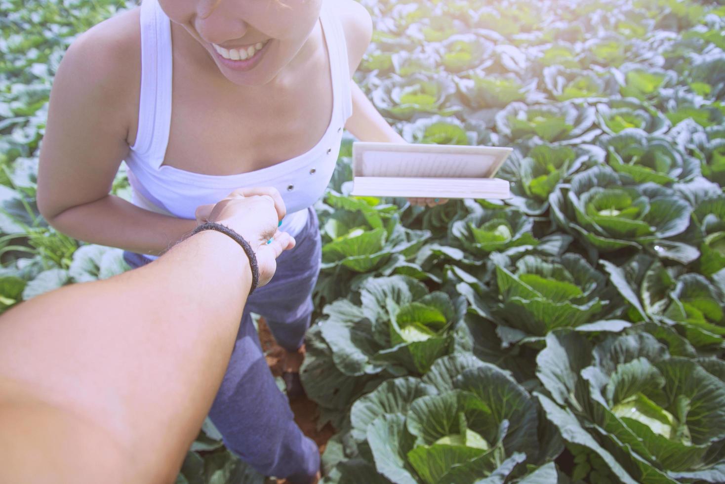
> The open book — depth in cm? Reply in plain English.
72.0 cm.
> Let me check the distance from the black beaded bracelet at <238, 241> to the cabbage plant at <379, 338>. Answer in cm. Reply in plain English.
About 67.5 cm apart.
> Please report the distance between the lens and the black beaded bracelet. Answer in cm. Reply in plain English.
Somewhere near 38.0 cm.
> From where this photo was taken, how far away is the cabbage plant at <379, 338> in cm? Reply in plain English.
About 101.4 cm from the camera.
